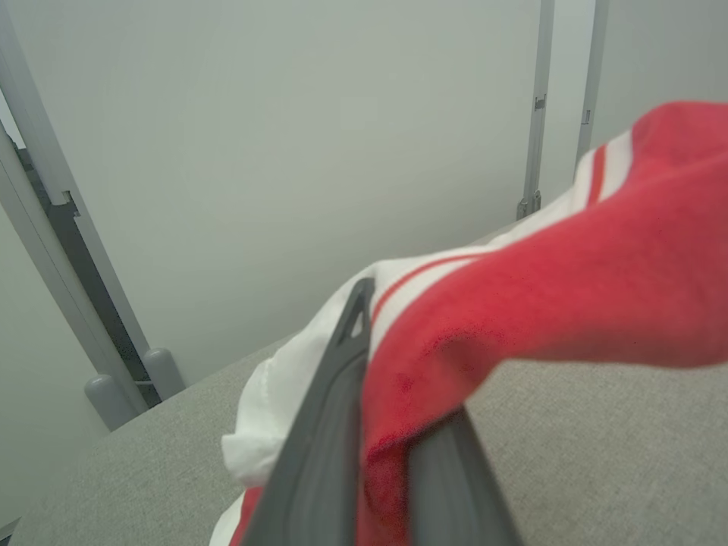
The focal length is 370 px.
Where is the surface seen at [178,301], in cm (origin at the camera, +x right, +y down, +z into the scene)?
(-29.2, 4.5, 59.9)

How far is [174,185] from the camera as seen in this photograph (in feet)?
1.762

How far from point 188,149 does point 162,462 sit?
16.31 inches

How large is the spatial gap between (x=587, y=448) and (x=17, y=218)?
622 millimetres

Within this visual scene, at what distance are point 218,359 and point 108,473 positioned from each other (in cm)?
39.7

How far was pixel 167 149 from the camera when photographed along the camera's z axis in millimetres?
516

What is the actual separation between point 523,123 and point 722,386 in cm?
92.0

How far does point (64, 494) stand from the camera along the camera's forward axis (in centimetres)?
28.2

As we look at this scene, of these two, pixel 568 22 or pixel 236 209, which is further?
pixel 568 22

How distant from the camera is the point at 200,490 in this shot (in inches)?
9.88

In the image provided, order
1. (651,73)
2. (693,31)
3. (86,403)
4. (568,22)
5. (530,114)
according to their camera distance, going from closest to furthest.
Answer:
1. (86,403)
2. (693,31)
3. (651,73)
4. (568,22)
5. (530,114)

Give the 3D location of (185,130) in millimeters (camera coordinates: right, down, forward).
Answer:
(-247, -197, 521)

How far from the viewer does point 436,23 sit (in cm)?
70.7

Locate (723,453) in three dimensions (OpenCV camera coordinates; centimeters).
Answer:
(22.2, 11.2, 20.6)

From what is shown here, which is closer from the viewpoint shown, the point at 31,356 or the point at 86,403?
the point at 31,356

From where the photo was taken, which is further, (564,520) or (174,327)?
(174,327)

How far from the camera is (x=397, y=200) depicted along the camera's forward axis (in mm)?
812

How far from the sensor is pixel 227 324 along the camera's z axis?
2.190 ft

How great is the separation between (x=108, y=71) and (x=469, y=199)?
78.4 cm

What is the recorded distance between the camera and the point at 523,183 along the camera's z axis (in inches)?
43.67

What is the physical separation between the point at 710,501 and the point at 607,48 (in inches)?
40.17

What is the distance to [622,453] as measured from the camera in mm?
217

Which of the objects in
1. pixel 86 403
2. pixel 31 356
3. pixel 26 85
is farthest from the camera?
pixel 86 403
